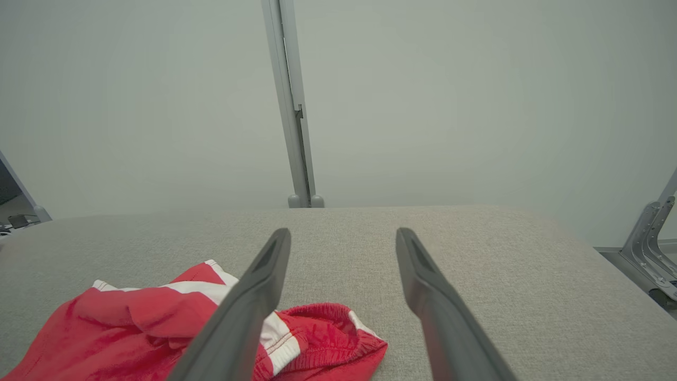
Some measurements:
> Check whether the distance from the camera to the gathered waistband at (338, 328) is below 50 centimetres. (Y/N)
Y
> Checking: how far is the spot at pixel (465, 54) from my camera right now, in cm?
57.6 centimetres
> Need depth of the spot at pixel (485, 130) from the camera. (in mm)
656 millimetres
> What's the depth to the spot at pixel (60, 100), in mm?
708 millimetres
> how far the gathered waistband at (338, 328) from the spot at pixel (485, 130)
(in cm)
64.6 centimetres
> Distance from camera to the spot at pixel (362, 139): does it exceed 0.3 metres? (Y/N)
Y
